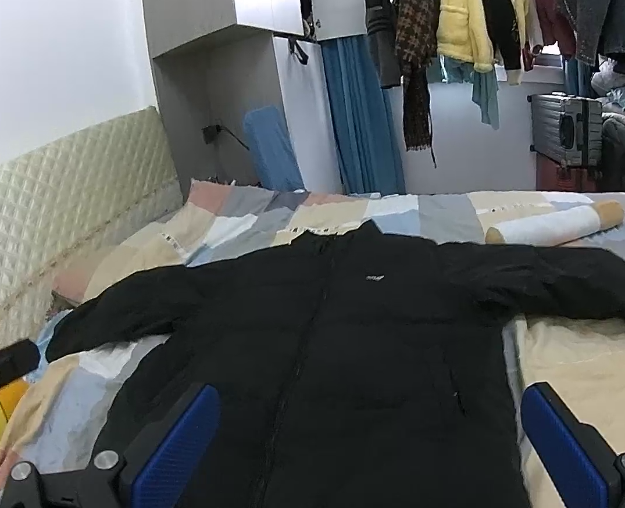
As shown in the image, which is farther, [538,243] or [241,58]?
[241,58]

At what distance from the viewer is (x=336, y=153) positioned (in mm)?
2441

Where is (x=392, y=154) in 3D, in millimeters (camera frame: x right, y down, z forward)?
(543, -700, 2397)

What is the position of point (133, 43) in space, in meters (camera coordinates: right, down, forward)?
(-0.884, -0.991, 1.325)

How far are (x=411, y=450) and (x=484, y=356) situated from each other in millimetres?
172

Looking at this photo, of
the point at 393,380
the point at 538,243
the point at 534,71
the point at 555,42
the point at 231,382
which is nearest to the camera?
the point at 393,380

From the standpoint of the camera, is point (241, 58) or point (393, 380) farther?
point (241, 58)

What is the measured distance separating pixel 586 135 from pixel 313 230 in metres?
1.663

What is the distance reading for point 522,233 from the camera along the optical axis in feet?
2.169

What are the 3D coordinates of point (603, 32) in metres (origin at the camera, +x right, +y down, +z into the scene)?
(1.222, -1.053, 0.962)

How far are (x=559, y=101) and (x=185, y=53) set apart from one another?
1.979 meters

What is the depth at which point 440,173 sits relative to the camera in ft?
8.073

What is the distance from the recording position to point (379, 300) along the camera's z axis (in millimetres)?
586

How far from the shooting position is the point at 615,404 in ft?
1.016

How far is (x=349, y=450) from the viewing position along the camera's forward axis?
1.113ft

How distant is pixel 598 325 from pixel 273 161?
1.343 metres

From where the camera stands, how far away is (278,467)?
1.121 ft

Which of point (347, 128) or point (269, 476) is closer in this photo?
point (269, 476)

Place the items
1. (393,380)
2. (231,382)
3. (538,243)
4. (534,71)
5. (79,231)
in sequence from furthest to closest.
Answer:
(534,71), (79,231), (538,243), (231,382), (393,380)

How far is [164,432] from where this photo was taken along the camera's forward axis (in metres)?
0.081

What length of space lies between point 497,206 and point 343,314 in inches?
26.16

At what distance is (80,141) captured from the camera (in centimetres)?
104.5

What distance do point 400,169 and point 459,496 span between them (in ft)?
7.934
